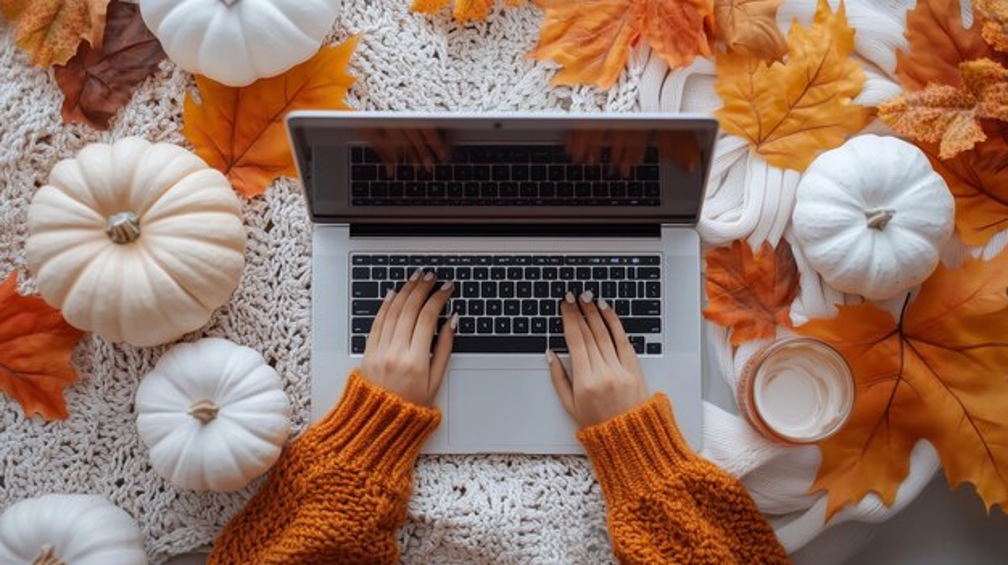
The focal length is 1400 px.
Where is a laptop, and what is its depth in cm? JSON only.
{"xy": [509, 253], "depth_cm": 111.6}
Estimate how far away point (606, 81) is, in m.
1.131
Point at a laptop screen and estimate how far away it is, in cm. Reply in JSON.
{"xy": [503, 168], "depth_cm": 107.2}
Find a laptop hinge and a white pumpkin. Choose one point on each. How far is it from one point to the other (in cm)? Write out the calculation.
Laptop hinge: pixel (511, 230), depth ≈ 111.7 cm
White pumpkin: pixel (136, 240), depth ≈ 104.7 cm
Offset in the image plane ≈ 28.2 cm
Depth offset = 111.7 − 104.7 = 7.0 cm
Total distance = √(offset in the image plane² + depth offset²) = √(28.2² + 7.0²) = 29.1 cm
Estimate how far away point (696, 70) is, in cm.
113.9
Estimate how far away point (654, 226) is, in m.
1.117
